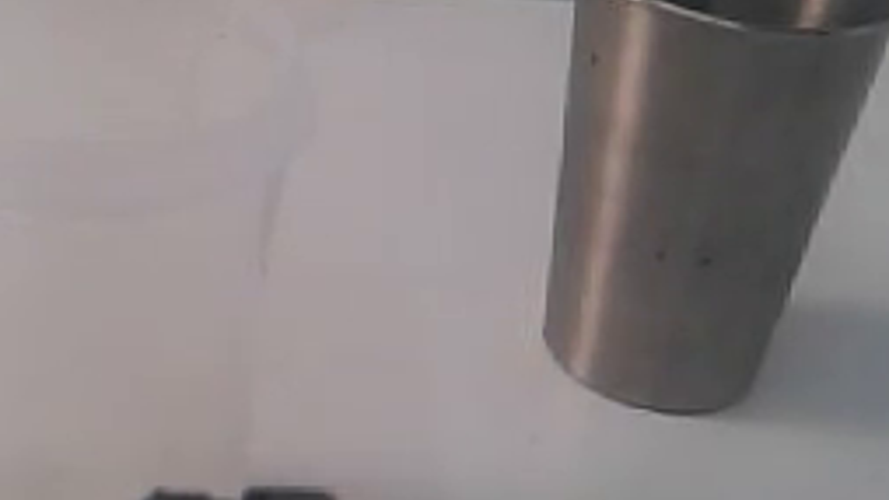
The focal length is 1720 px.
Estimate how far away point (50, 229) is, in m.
0.281
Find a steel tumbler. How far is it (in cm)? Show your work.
Position in the image: (712, 155)
Edges: (570, 100), (820, 207)
Span in pixels = √((820 − 570)² + (207 − 100)²) = 272 px
Real span ≈ 6.8 cm
Distance from the camera = focal length × real span ÷ span in pixels = 1720 × 6.8 ÷ 272 = 43.0 cm
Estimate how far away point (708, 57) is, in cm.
41.0
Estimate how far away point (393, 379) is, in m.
0.478
